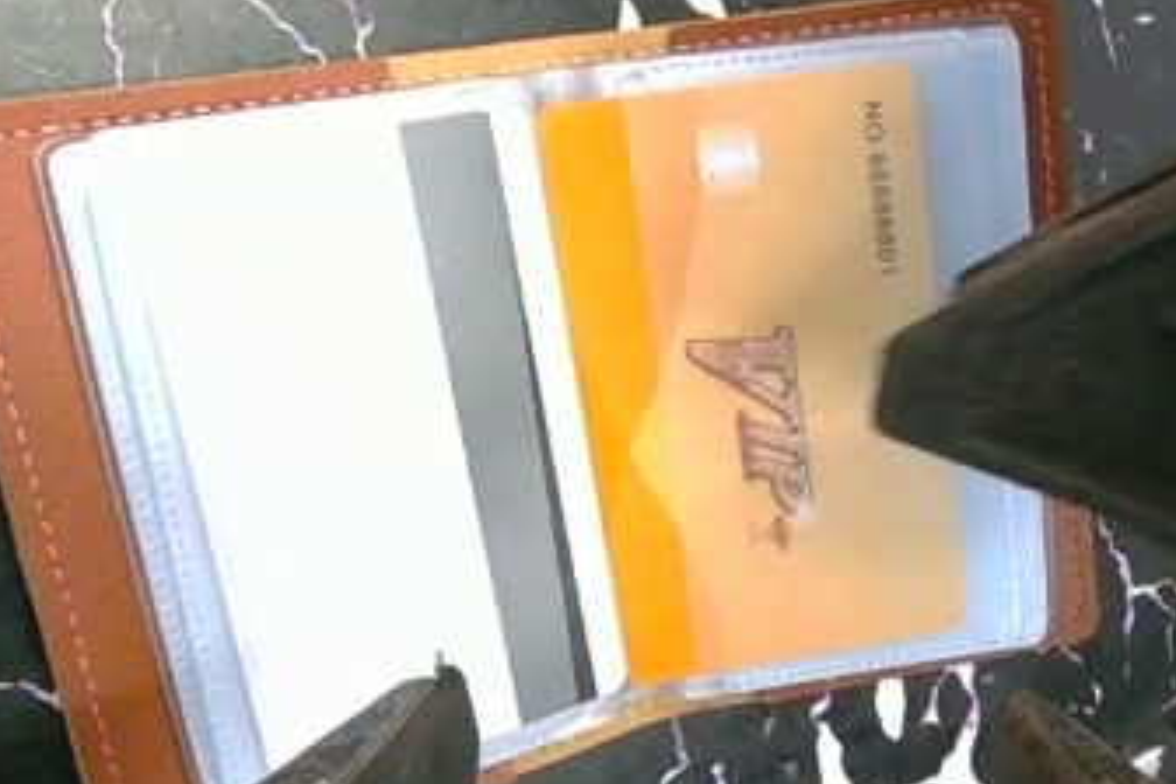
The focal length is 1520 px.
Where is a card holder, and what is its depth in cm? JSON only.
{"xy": [271, 285], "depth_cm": 19.0}
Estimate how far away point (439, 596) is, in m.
0.208
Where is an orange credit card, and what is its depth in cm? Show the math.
Location: (743, 243)
Edges: (722, 86), (801, 658)
Apparent span = √((801 − 722)² + (658 − 86)²) = 577 px
Physical span ≈ 8.6 cm
Depth = focal length × physical span ÷ apparent span = 1520 × 8.6 ÷ 577 = 22.7 cm
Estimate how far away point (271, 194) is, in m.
0.188
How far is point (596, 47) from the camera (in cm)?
21.6
